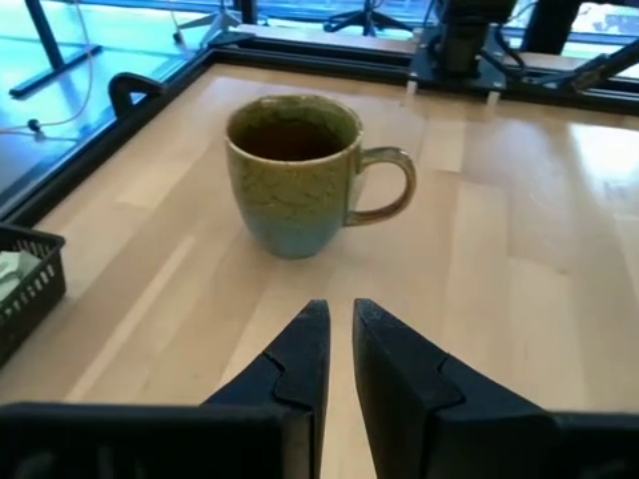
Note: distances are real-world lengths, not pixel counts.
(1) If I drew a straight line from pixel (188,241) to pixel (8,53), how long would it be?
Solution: 342.5 centimetres
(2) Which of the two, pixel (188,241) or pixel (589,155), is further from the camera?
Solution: pixel (589,155)
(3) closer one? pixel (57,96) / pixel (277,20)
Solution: pixel (57,96)
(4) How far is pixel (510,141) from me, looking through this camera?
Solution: 51.9 centimetres
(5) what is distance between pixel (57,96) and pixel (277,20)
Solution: 162.2 centimetres
